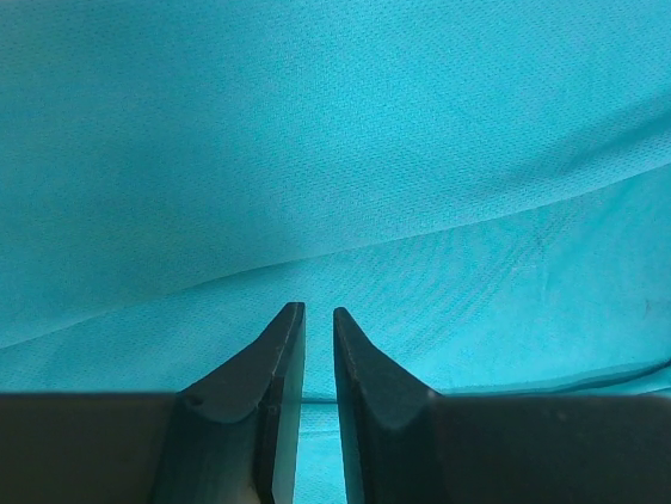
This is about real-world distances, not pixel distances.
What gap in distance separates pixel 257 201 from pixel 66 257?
0.066 meters

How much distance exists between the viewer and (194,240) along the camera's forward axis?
0.158 metres

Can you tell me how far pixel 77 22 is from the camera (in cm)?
12.5

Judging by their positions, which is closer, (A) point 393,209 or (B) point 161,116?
(B) point 161,116

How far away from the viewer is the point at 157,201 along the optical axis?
0.498 feet

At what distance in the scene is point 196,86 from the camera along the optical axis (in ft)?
0.463

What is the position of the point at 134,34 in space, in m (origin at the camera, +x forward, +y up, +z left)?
(0.130, 0.062, 0.057)

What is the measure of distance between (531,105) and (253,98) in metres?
0.097

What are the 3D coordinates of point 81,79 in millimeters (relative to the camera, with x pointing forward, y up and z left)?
(132, 50, 73)

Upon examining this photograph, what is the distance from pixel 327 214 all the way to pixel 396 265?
39mm

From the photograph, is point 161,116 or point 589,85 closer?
point 161,116

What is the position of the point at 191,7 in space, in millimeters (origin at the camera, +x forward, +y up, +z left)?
(131, 69, 41)

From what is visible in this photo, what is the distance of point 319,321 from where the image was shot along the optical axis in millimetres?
188

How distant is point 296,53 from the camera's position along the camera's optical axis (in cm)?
14.3

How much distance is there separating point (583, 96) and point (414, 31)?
0.069m

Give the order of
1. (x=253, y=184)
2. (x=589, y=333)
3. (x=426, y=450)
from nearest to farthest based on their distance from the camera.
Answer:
(x=426, y=450)
(x=253, y=184)
(x=589, y=333)

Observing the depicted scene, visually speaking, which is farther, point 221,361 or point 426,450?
point 221,361

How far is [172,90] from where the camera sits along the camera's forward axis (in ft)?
0.459

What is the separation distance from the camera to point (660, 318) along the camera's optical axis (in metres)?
0.234

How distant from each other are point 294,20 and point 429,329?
5.17 inches

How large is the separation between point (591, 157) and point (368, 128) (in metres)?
0.091

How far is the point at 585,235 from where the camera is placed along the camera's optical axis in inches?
7.91

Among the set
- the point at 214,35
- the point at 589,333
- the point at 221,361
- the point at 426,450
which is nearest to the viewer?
the point at 426,450
